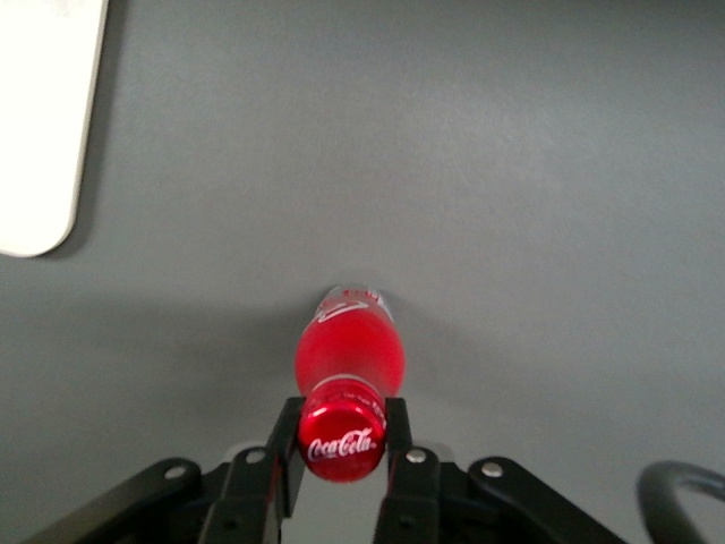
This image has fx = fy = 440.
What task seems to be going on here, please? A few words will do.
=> Gripping a Coca-Cola bottle
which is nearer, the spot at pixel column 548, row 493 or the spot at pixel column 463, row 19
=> spot at pixel column 548, row 493
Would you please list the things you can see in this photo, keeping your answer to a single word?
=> Bottle
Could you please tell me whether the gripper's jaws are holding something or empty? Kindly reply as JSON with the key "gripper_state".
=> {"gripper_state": "holding something"}
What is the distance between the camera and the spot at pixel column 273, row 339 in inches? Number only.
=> 13
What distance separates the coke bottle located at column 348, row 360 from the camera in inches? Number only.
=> 7
